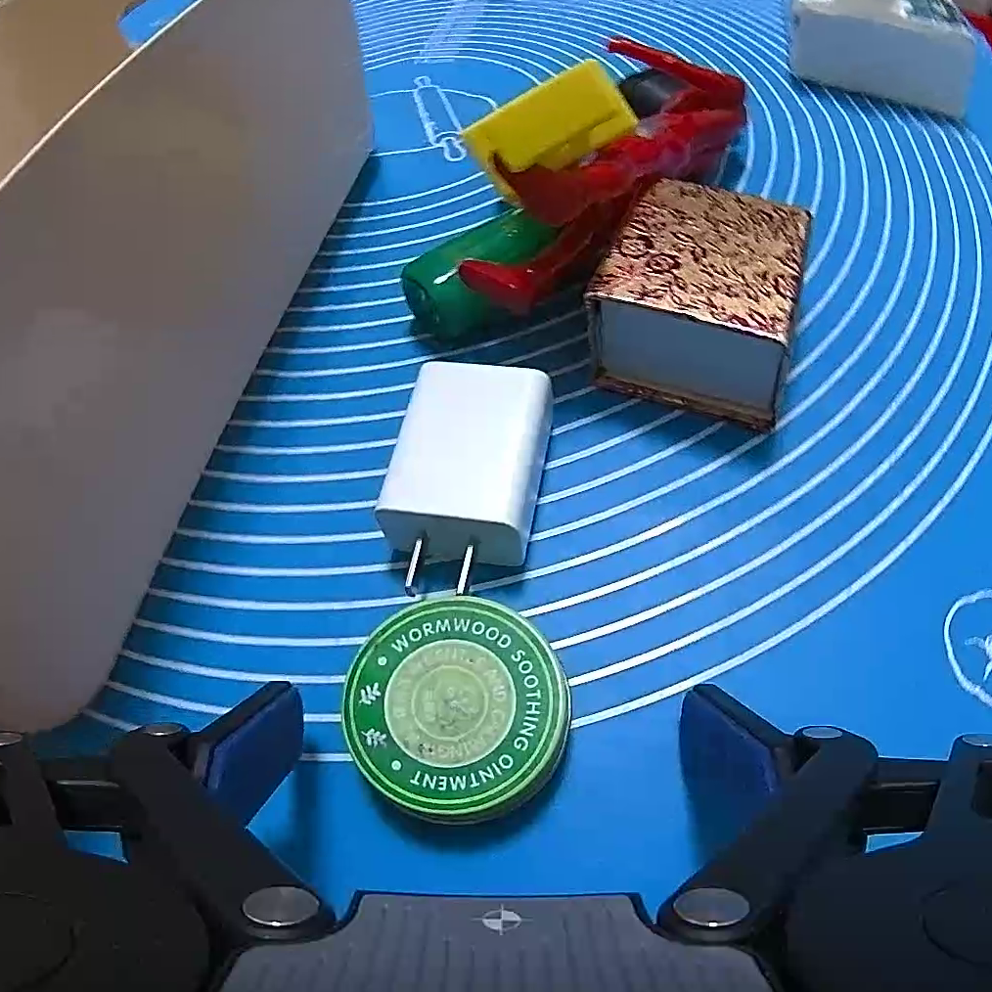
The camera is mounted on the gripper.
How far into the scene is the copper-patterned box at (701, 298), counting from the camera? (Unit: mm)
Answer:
Looks like 169mm.
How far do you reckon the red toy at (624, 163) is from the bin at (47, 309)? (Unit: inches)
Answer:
I get 5.7in.
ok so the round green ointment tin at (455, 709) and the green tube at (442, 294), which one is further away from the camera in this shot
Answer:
The green tube is the farther one.
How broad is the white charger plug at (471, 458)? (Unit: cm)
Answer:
The white charger plug at (471, 458): about 3.6cm.
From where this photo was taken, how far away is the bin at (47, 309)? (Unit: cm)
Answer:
That's 11.9cm.
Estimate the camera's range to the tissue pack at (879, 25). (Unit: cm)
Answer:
Maybe 23.9cm.
